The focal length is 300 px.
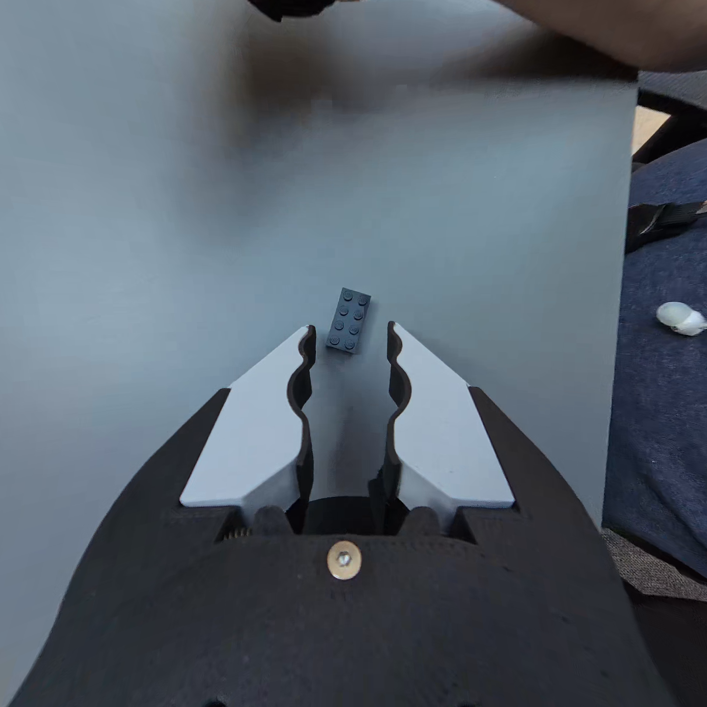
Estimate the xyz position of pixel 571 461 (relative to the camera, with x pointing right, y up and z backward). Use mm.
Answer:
(125, -62, -170)

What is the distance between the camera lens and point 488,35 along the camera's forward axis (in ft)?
0.58

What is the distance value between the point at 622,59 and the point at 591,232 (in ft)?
0.32

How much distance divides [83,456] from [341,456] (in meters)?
0.13

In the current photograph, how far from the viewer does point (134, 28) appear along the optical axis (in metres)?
0.16

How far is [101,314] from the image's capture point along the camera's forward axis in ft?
0.51

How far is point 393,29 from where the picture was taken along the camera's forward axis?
0.17 m

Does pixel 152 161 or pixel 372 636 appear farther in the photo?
pixel 152 161

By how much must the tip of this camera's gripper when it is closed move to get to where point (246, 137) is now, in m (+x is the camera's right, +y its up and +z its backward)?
(-0.059, 0.106, -0.013)

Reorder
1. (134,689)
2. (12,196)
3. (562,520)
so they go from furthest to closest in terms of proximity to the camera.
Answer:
(12,196)
(562,520)
(134,689)

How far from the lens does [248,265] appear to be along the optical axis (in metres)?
0.16

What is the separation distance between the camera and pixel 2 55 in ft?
0.52

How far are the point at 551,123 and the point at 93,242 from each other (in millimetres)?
270

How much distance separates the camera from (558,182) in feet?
0.58

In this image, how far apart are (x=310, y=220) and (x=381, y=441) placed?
0.424 feet

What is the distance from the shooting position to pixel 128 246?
0.16 metres

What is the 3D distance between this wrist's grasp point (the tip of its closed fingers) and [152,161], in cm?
14.2

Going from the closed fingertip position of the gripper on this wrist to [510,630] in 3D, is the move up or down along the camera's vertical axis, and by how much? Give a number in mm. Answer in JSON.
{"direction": "down", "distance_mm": 54}

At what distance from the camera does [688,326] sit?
0.16 metres

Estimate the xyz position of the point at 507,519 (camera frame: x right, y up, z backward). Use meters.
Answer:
(0.031, -0.033, -0.060)

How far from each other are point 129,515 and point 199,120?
196 mm

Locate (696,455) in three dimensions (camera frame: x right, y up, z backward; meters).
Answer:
(0.185, -0.055, -0.160)

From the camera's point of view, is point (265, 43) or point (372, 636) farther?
point (265, 43)

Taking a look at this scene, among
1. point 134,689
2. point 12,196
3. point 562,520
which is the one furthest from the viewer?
point 12,196

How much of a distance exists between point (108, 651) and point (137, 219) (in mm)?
183

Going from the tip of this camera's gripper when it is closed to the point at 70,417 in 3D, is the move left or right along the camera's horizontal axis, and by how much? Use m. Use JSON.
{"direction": "left", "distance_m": 0.145}

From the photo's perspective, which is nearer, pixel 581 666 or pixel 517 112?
pixel 581 666
